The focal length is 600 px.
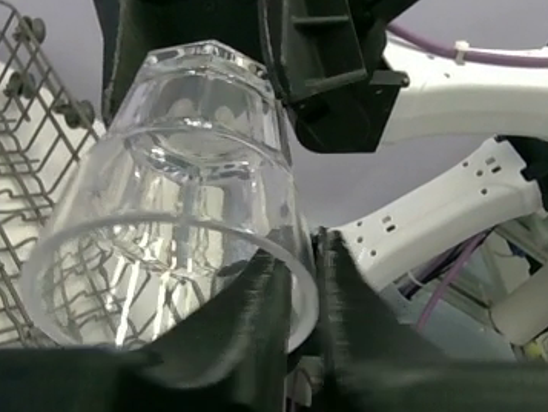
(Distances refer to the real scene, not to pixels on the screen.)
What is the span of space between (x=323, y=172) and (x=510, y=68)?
0.444 meters

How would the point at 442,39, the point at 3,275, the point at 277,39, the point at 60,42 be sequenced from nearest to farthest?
1. the point at 277,39
2. the point at 3,275
3. the point at 442,39
4. the point at 60,42

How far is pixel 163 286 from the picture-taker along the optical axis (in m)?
0.149

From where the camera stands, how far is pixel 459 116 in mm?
402

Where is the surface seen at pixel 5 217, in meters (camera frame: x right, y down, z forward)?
(-0.241, 0.010, 0.565)

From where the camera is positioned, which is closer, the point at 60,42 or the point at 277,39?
the point at 277,39

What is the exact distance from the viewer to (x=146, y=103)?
0.151m

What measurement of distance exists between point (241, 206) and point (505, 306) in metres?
0.973

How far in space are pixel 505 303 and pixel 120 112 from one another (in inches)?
38.52

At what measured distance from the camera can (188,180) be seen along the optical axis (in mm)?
133

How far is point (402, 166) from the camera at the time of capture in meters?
0.834

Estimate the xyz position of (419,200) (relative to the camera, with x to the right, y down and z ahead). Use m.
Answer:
(0.134, -0.005, 0.540)

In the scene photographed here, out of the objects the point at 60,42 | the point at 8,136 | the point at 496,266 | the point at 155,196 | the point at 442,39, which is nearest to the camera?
the point at 155,196

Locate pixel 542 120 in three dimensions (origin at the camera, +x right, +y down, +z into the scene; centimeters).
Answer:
(20.1, -6.3, 42.8)

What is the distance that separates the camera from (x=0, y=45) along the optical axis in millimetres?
719

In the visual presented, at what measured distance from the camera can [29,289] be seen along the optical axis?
0.437ft

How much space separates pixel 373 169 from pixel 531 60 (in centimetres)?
42.0

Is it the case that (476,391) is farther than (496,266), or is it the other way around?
(496,266)

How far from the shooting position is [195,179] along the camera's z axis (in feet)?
0.441

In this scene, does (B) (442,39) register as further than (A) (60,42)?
No

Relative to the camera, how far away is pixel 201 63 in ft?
0.530

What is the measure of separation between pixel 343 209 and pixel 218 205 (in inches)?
29.62

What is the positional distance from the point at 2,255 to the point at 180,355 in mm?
507
